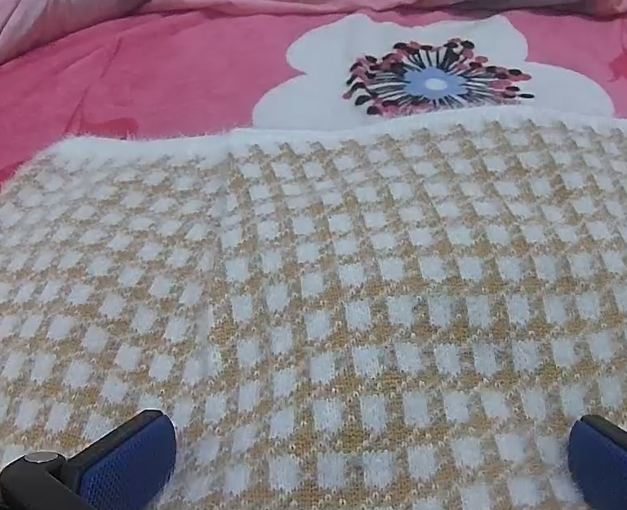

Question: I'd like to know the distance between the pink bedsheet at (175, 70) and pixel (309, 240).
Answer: 29.8 cm

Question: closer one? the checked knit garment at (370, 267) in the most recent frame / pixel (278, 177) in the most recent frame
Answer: the checked knit garment at (370, 267) in the most recent frame

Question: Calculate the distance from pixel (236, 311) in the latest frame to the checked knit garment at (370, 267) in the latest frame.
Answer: 4.1 cm

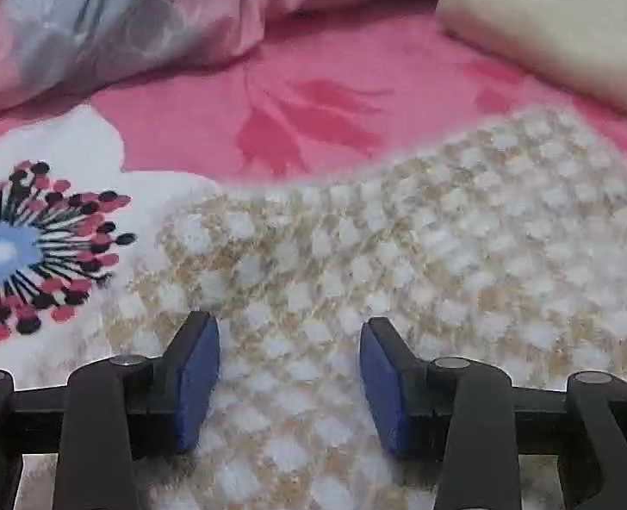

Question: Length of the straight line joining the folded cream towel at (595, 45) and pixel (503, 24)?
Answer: 7.9 cm

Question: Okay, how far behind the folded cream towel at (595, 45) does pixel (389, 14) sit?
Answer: 12.4 cm

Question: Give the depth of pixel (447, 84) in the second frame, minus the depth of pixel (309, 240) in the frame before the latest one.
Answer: 26.8 cm

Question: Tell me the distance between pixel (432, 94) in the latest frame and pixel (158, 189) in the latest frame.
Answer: 21.4 cm

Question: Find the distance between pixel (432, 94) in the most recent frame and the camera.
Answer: 44.1 cm

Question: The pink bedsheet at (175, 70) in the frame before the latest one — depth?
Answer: 43.6 cm

